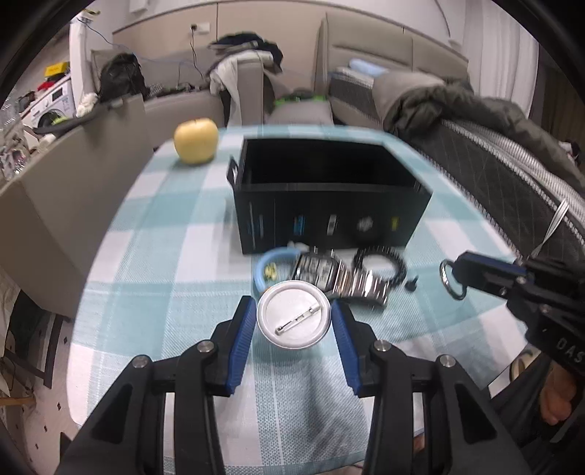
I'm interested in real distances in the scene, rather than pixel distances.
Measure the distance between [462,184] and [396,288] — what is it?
25.68 inches

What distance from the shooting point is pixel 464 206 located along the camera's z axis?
307 millimetres

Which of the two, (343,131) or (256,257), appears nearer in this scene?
(256,257)

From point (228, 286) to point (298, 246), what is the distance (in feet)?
0.229

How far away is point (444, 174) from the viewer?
63.5 centimetres

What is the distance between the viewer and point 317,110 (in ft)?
4.269

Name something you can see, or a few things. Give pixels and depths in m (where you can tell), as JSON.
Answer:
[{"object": "steel watch", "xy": [340, 276], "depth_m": 0.170}, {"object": "small black stud", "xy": [411, 283], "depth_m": 0.187}, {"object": "black bead bracelet", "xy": [384, 261]}, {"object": "blue bangle", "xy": [272, 265]}, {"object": "white round pin badge", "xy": [294, 315], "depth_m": 0.124}, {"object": "open black box", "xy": [329, 194], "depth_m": 0.166}]

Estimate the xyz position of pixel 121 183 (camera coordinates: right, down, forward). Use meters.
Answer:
(-0.312, -0.120, 0.313)

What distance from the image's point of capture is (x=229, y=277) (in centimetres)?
18.9

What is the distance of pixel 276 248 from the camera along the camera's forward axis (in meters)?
0.203

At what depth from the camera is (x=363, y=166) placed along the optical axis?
10.73 inches

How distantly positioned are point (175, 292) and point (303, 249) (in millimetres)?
119

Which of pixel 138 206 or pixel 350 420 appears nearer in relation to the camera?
pixel 350 420

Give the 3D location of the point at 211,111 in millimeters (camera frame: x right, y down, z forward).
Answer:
(-466, -792, 1063)

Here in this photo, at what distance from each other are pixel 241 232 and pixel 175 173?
222mm

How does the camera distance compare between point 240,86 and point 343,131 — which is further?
point 240,86

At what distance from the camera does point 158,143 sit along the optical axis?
1141mm

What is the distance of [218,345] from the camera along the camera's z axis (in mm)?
78
